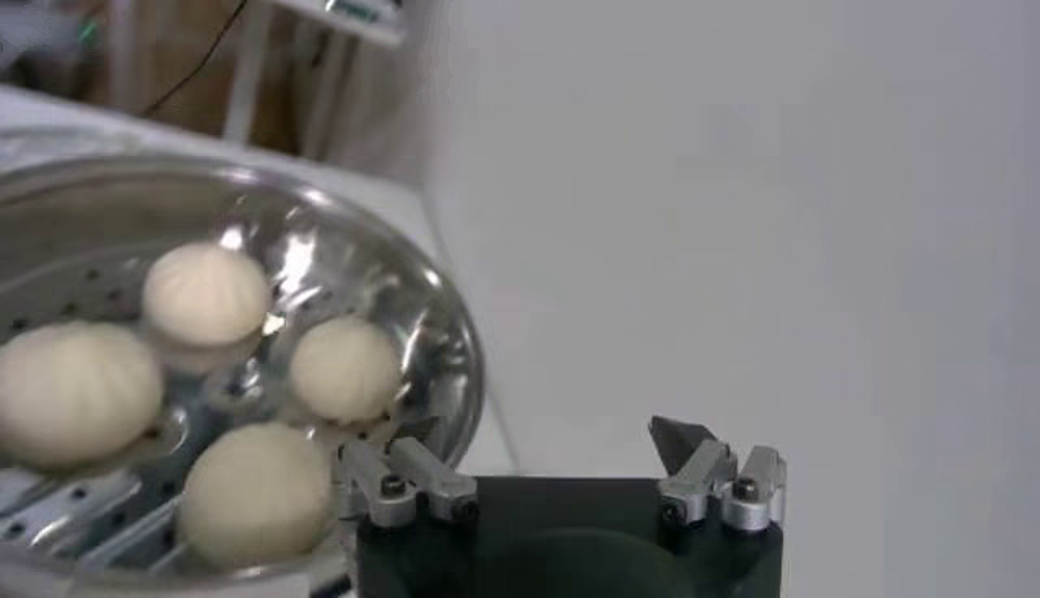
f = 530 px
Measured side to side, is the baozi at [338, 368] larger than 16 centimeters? Nope.
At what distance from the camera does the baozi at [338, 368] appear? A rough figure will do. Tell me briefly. The camera sees the baozi at [338, 368] at a depth of 35 centimeters.
